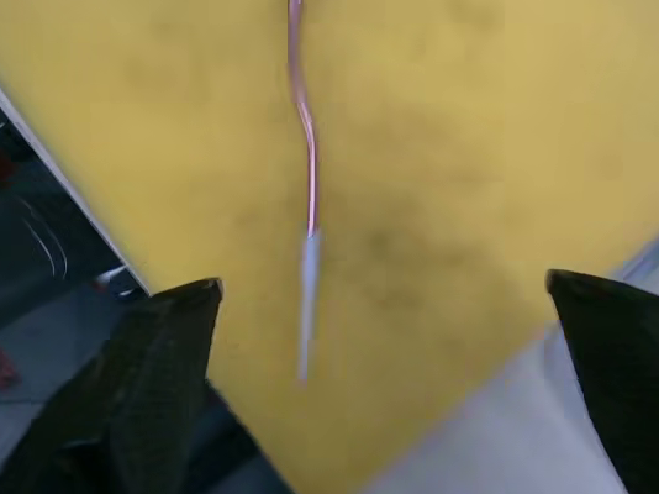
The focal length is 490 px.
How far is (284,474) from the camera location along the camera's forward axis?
15.1 cm

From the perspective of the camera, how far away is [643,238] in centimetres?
16.7

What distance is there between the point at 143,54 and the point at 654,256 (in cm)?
18.2

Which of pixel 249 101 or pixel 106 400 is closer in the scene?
pixel 106 400

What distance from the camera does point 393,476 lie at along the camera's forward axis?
0.154 metres

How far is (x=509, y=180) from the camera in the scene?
15.8 centimetres

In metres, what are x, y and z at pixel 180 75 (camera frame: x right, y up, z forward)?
(-0.044, 0.050, 0.143)

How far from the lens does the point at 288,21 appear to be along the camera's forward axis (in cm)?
14.6

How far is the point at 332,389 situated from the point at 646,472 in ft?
0.302

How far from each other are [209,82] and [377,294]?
3.23 inches

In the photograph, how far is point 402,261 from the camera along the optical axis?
6.02 inches

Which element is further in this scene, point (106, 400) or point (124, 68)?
point (124, 68)

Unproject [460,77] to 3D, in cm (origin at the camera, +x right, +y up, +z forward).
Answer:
(4.3, 5.5, 15.5)

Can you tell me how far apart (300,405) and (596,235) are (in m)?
0.115

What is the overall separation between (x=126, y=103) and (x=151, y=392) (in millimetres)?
102

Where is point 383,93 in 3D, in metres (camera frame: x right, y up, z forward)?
(0.017, 0.048, 0.151)

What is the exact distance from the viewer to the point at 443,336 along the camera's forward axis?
0.510ft

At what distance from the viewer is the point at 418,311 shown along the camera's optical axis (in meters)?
0.154

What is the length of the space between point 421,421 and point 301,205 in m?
0.078

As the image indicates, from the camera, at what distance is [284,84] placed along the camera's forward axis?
0.147m
